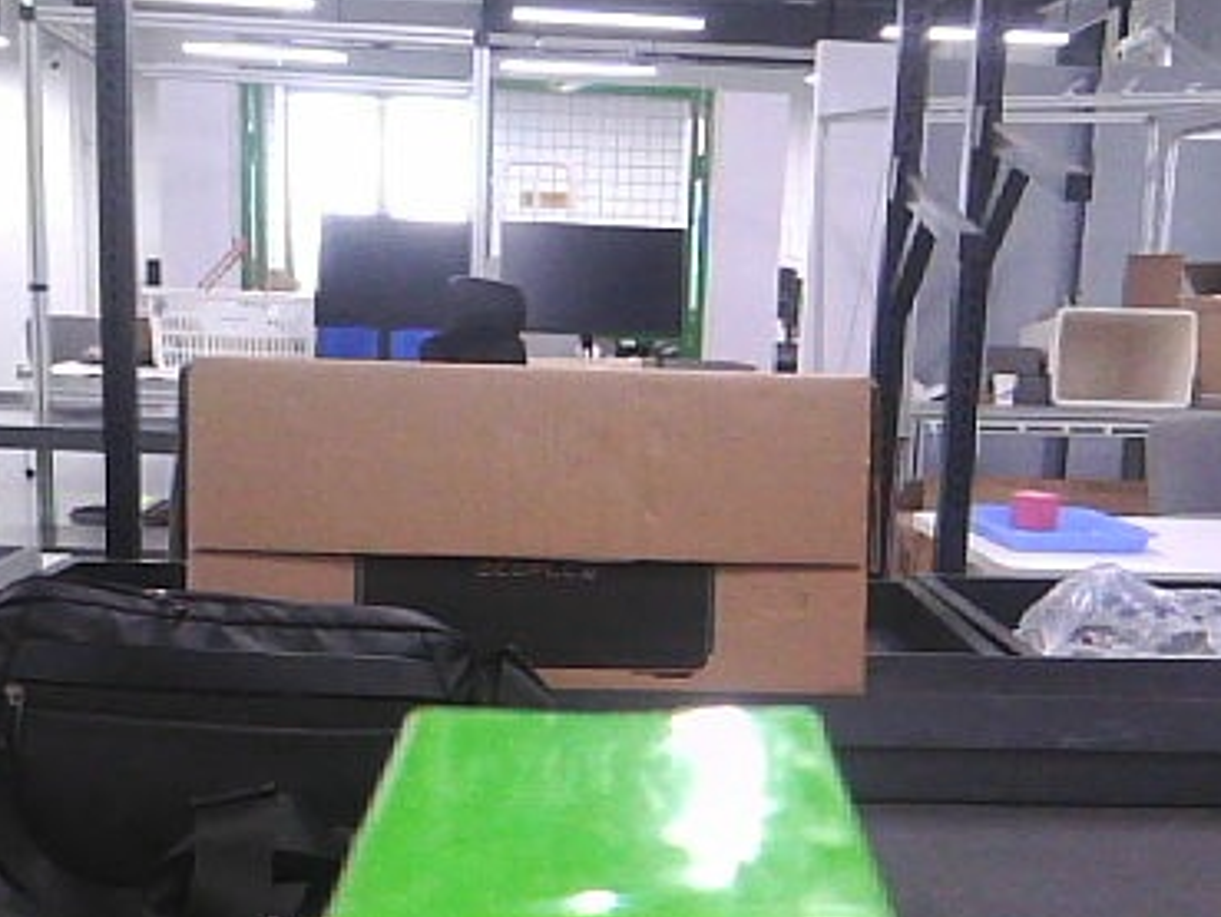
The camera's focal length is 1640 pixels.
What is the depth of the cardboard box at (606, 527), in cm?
108.8
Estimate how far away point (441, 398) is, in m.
1.063
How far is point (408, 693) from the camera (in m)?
0.954
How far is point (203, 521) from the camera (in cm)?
108.4
